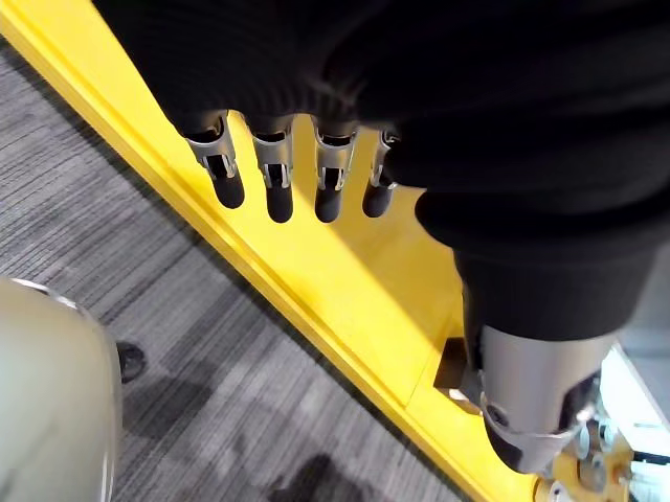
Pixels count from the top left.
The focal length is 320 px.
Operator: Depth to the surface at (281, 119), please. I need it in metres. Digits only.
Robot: 0.115
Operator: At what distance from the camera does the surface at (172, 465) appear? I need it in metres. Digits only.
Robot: 0.493
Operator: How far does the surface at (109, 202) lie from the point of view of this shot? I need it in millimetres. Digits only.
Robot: 519
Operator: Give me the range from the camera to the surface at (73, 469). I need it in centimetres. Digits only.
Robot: 13.4
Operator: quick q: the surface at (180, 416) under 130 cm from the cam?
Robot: yes
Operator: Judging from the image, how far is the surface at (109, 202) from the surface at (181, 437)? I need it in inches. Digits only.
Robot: 15.5
